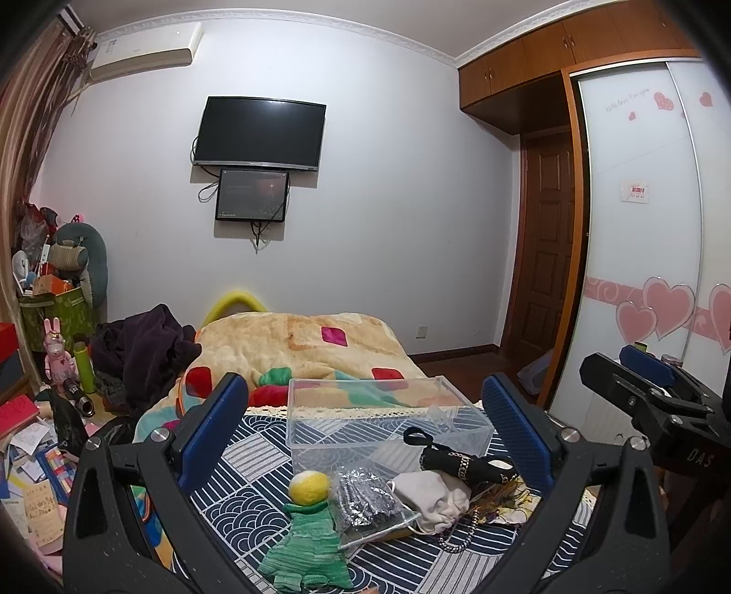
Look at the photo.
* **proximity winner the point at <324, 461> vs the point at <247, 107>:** the point at <324, 461>
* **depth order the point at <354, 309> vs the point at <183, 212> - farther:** the point at <354, 309>
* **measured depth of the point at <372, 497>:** 0.21 metres
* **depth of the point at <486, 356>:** 2.32 metres
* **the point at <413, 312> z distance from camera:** 2.02 metres
